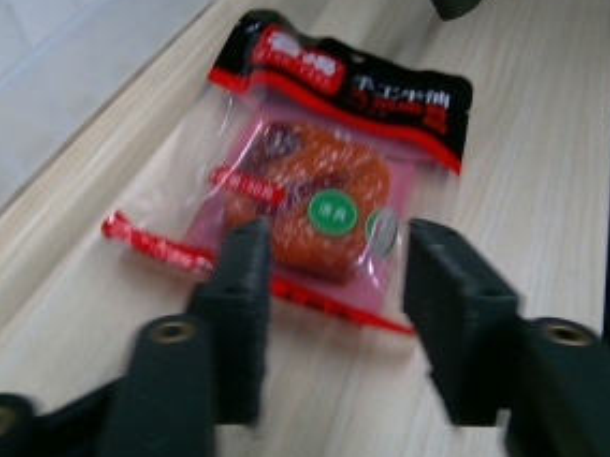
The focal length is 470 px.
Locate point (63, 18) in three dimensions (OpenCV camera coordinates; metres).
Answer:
(-0.080, -0.070, 0.152)

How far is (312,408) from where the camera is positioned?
14.9cm

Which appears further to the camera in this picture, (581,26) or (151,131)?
(581,26)

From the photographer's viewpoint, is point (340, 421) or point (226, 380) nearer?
point (226, 380)

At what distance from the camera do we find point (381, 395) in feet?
0.50

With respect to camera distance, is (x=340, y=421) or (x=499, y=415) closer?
(x=499, y=415)

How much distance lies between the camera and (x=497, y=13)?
268mm

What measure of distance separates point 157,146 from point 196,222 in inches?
1.68

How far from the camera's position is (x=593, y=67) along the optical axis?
0.843ft

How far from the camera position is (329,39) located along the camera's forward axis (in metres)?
0.23

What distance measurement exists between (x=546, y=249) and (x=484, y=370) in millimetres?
134

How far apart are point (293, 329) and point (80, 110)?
0.12m

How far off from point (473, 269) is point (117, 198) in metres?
0.14

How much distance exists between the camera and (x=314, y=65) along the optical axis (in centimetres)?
20.8

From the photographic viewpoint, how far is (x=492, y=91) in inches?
9.29

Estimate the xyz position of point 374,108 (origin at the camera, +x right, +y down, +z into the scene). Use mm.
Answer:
(31, -53, 207)

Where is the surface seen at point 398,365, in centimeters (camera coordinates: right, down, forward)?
(3.2, 4.7, 16.0)

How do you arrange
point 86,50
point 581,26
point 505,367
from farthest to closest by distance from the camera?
point 581,26 → point 86,50 → point 505,367

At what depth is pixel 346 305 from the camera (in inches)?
5.96

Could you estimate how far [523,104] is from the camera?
0.768 ft

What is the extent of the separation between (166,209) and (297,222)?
2.17 inches

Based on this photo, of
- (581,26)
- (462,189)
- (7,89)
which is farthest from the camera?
(581,26)

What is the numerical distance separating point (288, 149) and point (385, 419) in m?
0.10
